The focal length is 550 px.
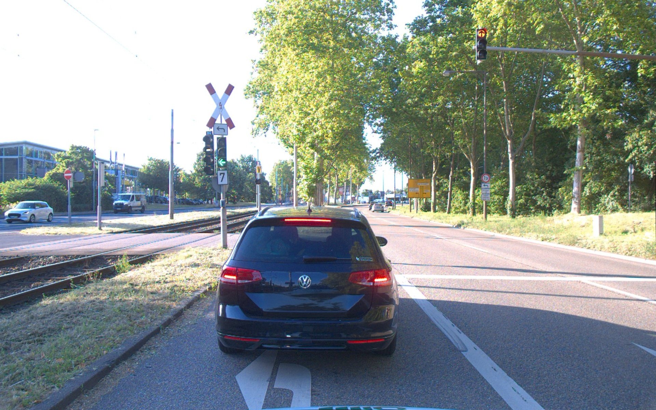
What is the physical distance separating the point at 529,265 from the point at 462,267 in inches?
74.3

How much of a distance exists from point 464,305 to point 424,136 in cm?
7057

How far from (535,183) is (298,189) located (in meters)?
23.1

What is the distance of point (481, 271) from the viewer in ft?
41.4

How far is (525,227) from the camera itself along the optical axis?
27.2 m

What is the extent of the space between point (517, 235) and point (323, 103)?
14.3m

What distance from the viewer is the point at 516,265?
46.0 ft

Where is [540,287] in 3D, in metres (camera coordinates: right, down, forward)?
(3.87, 1.53, 10.35)

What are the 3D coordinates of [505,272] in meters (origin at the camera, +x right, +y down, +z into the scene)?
(3.90, 1.53, 12.47)

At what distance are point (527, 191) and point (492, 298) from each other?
45.3m

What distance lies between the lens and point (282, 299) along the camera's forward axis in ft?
15.7

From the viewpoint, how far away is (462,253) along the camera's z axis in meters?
17.4

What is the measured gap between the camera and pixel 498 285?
10.6m

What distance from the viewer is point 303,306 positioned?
4708 mm

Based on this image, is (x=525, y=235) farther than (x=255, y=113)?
No

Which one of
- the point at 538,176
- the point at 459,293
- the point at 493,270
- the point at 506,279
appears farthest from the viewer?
the point at 538,176

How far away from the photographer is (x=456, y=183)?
7665 centimetres

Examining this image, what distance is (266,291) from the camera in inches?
191

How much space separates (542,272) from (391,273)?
903 centimetres

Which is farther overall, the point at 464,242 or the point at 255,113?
the point at 255,113

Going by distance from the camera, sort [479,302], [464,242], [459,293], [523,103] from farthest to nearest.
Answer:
[523,103] > [464,242] > [459,293] > [479,302]

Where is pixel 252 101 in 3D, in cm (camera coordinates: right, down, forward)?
(-899, -1060, 6115)

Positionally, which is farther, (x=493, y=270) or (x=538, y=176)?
(x=538, y=176)
